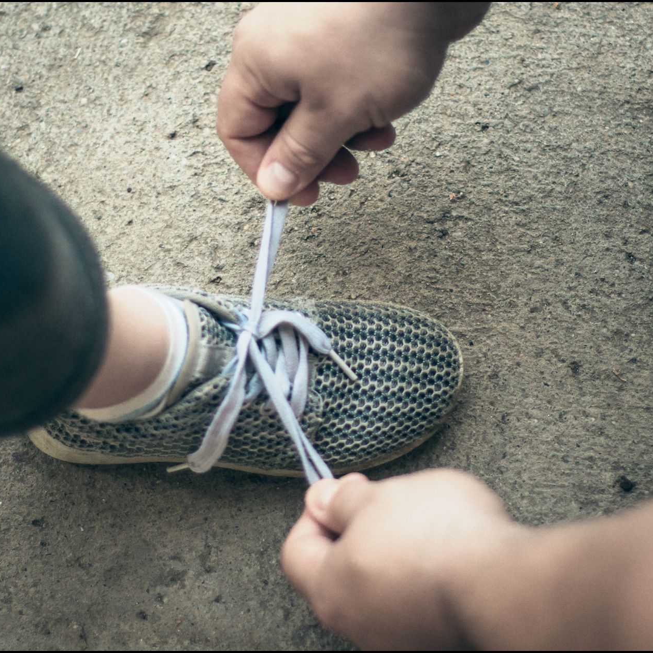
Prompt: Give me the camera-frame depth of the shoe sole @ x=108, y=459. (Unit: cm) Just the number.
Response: 43.6

